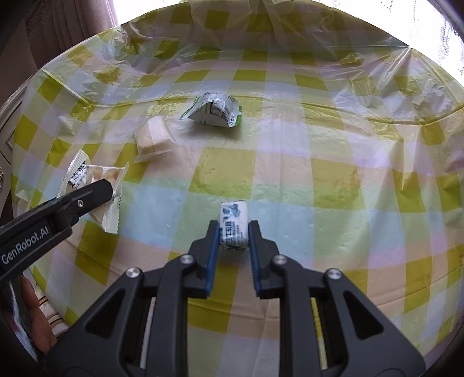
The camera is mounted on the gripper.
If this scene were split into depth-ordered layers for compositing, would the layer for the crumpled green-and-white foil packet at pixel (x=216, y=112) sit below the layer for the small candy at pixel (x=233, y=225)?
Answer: Yes.
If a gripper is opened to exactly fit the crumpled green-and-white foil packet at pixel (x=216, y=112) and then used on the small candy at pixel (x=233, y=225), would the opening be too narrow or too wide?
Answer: Too wide.
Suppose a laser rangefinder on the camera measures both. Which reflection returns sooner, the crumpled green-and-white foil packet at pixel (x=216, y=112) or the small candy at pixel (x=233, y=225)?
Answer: The small candy.
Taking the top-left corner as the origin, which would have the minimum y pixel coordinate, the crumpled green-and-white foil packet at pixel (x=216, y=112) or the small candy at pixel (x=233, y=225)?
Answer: The crumpled green-and-white foil packet.
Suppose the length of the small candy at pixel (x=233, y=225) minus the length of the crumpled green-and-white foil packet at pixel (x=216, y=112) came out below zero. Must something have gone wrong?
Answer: No.
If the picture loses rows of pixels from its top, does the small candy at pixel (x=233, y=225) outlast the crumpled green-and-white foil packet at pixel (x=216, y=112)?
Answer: Yes.
